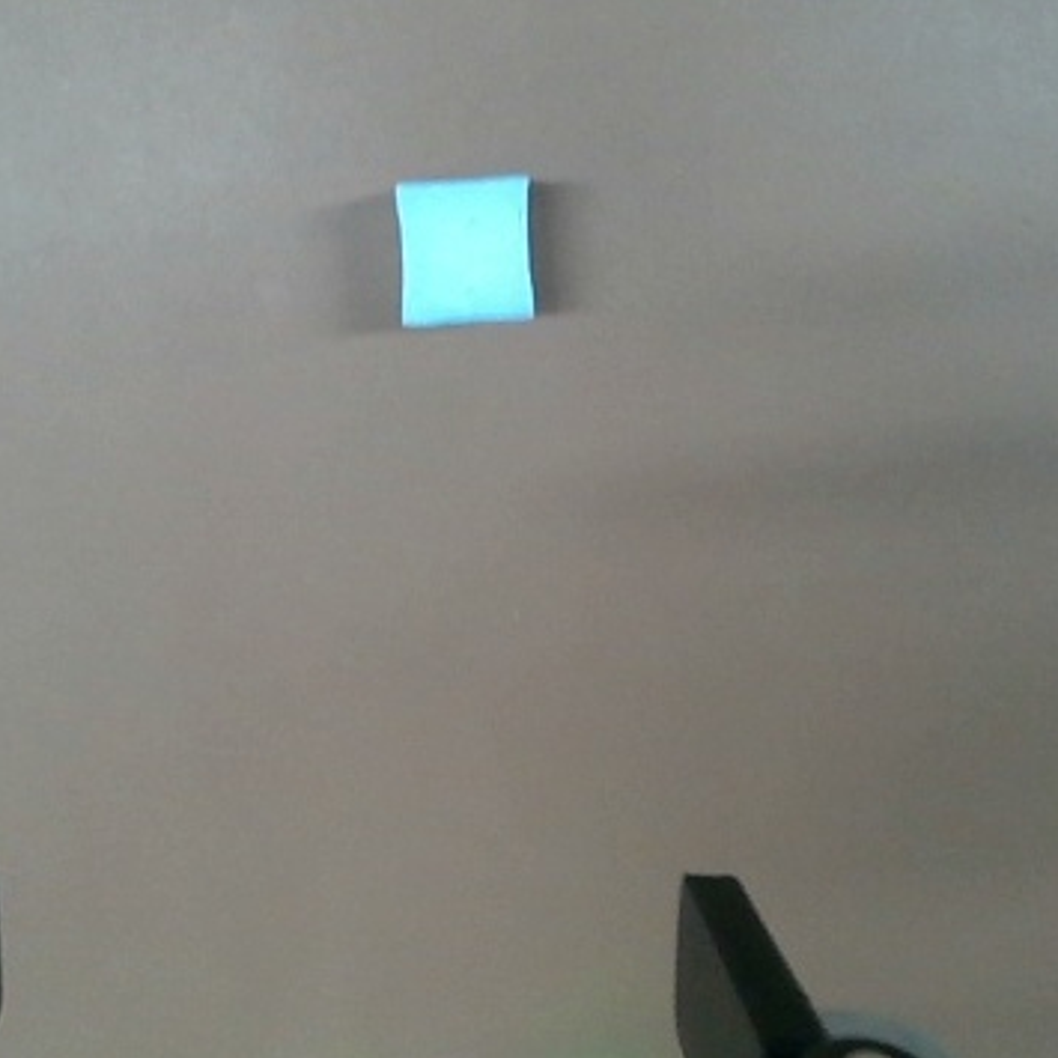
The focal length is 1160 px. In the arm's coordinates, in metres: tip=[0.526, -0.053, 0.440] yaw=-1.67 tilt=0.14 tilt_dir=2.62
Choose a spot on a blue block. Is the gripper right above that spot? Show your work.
Blue block: at (466, 225)
Where the gripper would land: (441, 440)
Offset right in the picture ≈ 0.015 m
Offset up in the picture ≈ 0.106 m
Picture right, in the arm's axes = (cos(yaw), sin(yaw)) = (cos(-1.67), sin(-1.67)) = (-0.099, -0.995)
Picture up, in the arm's axes = (-sin(yaw), cos(yaw)) = (0.995, -0.099)
Move = offset right · picture right + offset up · picture up = 0.015 · (-0.099, -0.995) + 0.106 · (0.995, -0.099) = (0.104, -0.025) m
Goal = tip + move = (0.526, -0.053) + (0.104, -0.025) = (0.630, -0.078) m
Distance to move = √(0.104² + (-0.025)²) = 0.107 m
Lined up (within 0.02 m)? 0.107 ≥ 0.02, so no
